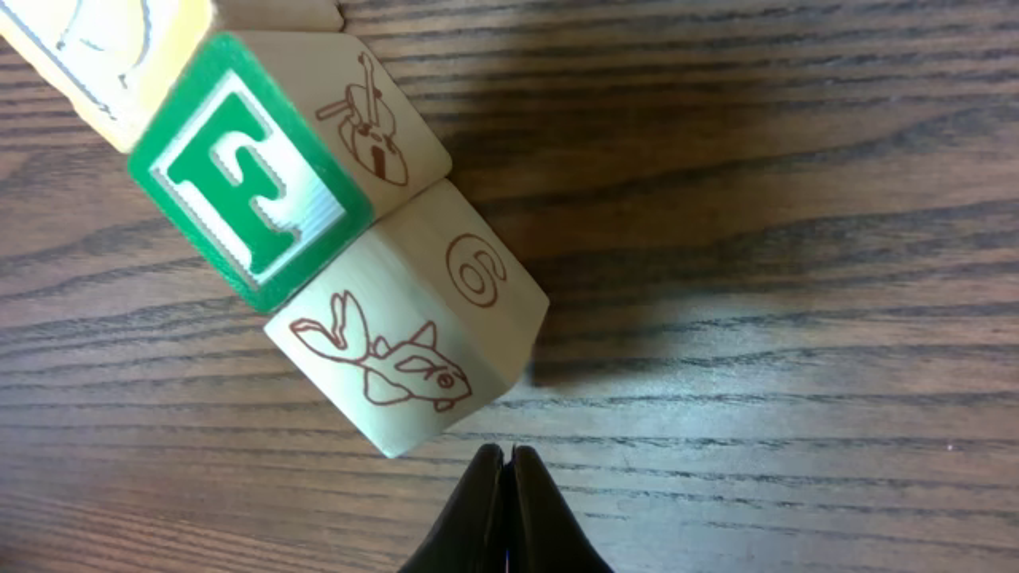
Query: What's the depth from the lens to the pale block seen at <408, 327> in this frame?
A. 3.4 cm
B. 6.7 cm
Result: B
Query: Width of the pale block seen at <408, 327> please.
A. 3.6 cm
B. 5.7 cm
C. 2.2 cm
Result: A
